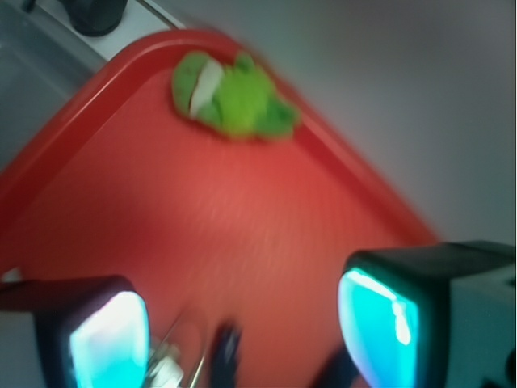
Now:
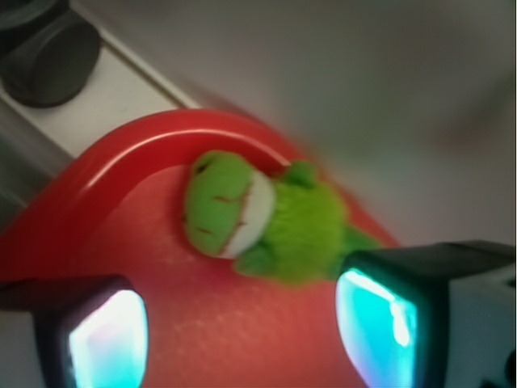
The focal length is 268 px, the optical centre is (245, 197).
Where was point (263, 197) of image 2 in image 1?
[213, 73]
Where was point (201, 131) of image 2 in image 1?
[184, 41]
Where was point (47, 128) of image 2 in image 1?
[98, 48]
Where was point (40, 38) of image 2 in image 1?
out of view
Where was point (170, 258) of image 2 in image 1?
[167, 122]
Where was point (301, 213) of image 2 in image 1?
[238, 84]
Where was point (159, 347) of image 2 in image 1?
[158, 171]
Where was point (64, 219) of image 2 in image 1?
[106, 89]
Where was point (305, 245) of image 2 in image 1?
[239, 103]
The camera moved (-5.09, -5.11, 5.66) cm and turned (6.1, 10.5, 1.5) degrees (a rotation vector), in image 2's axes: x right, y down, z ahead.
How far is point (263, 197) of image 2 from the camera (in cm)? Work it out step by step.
Match in image 1: (213, 73)
Lens distortion: small
With the camera's turn undone = (213, 73) rotated by (-6.1, -10.5, -1.5) degrees = (161, 104)
Shift in x = 161 - 263 = -102 px
Pixels from centre = 161 - 245 = -84 px
Depth = (focal length × move right - pixels from centre × move ahead) / shift = (268 × (-5.09) - (-84) × 5.66) / (-102) = (-1364.12 - (-475.44)) / (-102) = -888.68 / (-102) = 8.7 cm
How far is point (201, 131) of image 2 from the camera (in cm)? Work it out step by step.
Match in image 1: (184, 41)
Lens distortion: too large to triangulate
Depth by eye ≈ 9.8 cm
